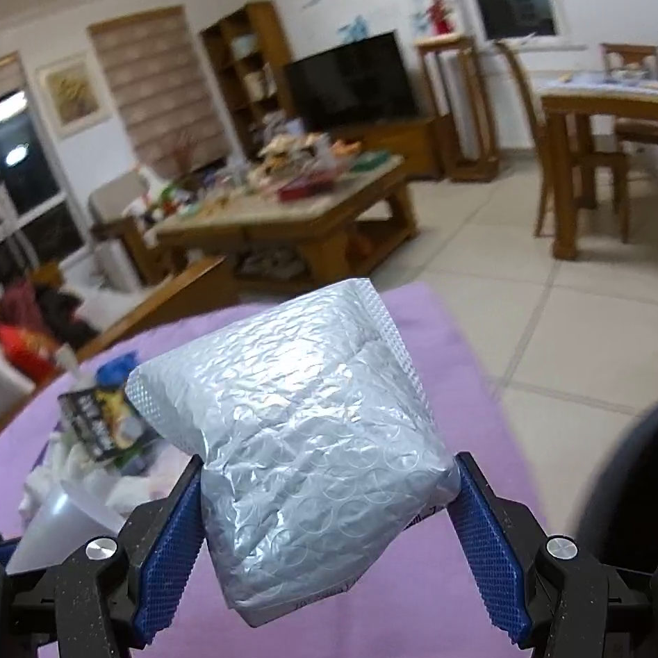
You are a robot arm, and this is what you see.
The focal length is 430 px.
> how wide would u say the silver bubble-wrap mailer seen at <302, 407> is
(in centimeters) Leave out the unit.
6.7
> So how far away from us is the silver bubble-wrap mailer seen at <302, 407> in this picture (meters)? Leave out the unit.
0.113
